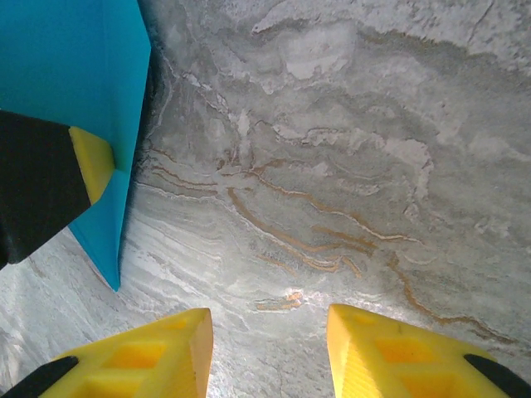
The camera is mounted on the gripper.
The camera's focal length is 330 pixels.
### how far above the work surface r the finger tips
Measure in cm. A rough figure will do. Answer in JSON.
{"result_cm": 3}

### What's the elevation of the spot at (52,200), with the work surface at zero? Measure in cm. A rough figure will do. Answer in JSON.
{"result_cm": 4}

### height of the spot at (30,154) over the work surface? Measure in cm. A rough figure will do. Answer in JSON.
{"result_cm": 5}

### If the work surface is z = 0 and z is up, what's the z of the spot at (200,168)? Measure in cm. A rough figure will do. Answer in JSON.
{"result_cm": 0}

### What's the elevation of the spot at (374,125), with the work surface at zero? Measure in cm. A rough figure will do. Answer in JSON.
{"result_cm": 0}

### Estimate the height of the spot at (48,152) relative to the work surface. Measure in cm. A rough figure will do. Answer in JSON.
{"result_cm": 4}

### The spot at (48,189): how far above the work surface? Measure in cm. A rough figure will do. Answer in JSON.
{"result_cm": 4}

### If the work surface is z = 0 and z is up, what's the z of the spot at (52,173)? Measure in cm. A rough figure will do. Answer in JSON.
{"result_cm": 4}

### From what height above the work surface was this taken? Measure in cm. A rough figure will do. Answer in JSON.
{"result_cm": 10}

